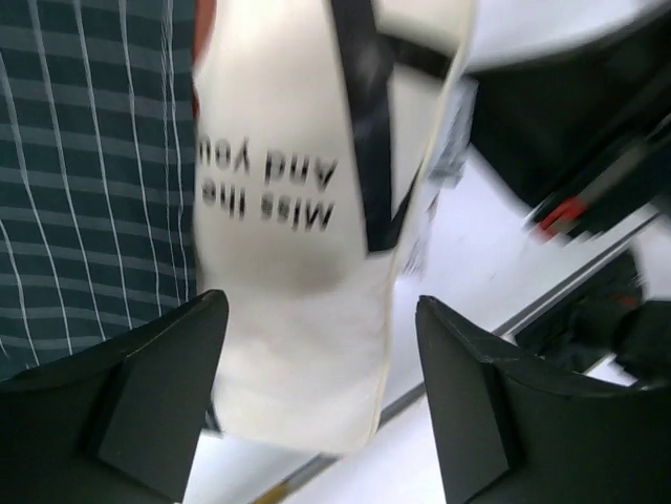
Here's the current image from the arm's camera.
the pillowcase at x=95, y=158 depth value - 0.228 metres.
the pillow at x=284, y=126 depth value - 0.149 metres.
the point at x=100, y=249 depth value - 0.249 metres.
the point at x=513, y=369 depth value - 0.079 metres.
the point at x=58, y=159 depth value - 0.223 metres.
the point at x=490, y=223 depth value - 0.430 metres.
